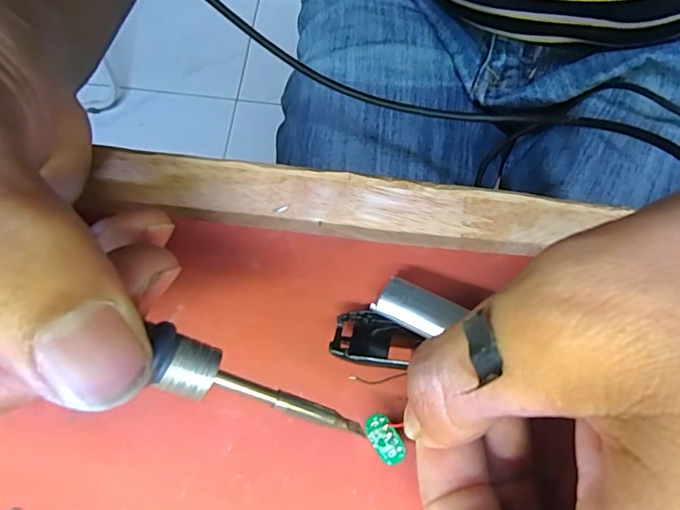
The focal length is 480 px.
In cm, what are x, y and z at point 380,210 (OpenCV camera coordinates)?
(1.4, -1.4, 15.8)

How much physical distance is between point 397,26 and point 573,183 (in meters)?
0.155

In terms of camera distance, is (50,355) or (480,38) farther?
(480,38)

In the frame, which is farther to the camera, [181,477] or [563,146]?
[563,146]

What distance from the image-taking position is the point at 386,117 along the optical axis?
12.01 inches

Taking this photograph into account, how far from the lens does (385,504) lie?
0.124 meters

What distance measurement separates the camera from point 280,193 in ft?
0.537

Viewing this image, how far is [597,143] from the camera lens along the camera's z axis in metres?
0.280

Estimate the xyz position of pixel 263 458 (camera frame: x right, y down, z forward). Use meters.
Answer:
(-0.021, 0.056, 0.132)

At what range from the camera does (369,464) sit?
0.128 m

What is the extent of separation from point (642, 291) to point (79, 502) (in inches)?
5.81

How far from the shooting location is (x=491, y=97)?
32.5 centimetres

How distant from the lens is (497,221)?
0.151 m

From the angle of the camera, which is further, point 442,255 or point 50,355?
point 442,255

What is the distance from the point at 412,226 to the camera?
15.5 cm

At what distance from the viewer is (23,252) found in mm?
77

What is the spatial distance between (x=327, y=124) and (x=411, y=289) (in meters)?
0.202

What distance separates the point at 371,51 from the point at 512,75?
0.099 m

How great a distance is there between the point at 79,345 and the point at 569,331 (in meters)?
0.076

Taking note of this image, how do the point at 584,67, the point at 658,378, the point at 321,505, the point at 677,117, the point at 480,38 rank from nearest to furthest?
the point at 658,378
the point at 321,505
the point at 677,117
the point at 584,67
the point at 480,38

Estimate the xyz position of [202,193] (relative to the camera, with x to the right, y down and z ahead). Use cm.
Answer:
(-4.4, -2.0, 16.8)

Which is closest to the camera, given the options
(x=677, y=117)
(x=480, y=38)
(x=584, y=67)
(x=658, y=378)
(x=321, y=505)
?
(x=658, y=378)
